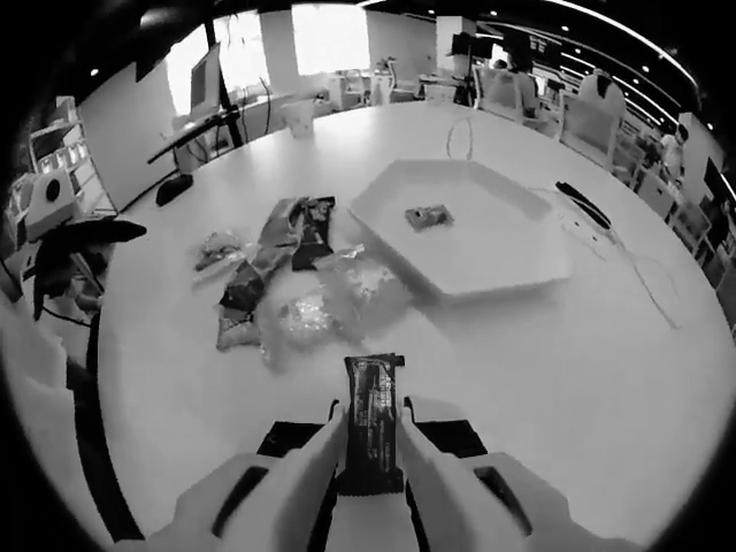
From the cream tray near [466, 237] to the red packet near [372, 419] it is eighteen centimetres.
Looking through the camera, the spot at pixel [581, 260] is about twenty centimetres away.
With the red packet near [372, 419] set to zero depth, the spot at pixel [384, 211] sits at thirteen centimetres.
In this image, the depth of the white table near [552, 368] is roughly fourteen centimetres.
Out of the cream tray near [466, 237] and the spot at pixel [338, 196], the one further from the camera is the spot at pixel [338, 196].
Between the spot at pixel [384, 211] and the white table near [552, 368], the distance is twenty-one centimetres.
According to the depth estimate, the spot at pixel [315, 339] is fifteen centimetres from the camera.
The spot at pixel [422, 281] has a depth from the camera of sixteen centimetres.
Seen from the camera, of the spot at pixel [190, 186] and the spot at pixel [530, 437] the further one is the spot at pixel [190, 186].
